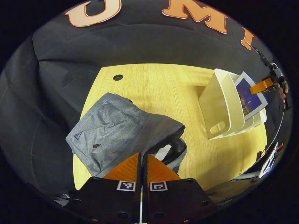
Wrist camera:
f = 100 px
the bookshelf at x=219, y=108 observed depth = 11.1 inches
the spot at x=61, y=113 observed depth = 24.4 inches
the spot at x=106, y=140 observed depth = 12.0 inches
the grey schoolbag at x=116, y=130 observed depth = 12.7 inches
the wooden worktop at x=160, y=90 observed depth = 18.4 inches
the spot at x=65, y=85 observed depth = 21.4 inches
